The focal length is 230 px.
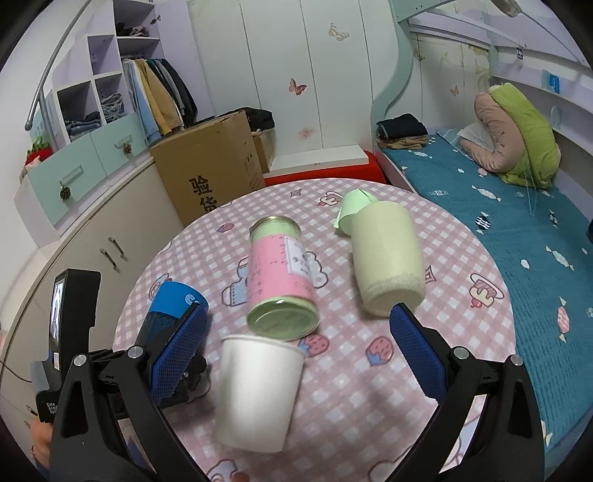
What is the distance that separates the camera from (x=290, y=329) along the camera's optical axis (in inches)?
8.07

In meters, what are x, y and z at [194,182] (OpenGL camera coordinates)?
(-0.500, 0.287, -1.027)

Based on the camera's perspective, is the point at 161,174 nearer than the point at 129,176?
No

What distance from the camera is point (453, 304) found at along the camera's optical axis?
0.664ft

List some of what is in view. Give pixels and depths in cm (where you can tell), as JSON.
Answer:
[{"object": "cream cup", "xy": [387, 260], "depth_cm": 19.1}, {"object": "cupboard", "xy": [93, 237]}, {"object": "blue cover", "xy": [500, 223]}, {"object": "cardboard box", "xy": [211, 174], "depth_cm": 99.9}, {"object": "small green cup", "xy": [352, 211]}, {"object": "white paper cup", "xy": [256, 389], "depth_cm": 13.4}]

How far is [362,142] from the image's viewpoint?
61.57 inches

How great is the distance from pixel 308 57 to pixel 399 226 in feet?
5.077

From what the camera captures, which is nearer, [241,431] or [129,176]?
[241,431]

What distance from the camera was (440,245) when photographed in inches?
10.78

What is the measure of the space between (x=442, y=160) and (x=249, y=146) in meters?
1.120

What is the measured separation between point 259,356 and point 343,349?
0.305 feet

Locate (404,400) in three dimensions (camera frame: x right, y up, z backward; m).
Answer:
(0.094, -0.139, -0.146)

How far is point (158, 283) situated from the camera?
32.4 cm

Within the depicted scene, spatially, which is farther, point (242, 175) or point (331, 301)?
point (242, 175)

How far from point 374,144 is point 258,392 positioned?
1720 mm

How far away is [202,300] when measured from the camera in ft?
0.795

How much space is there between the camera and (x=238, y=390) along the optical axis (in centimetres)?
13.3

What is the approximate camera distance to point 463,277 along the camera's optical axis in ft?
0.735
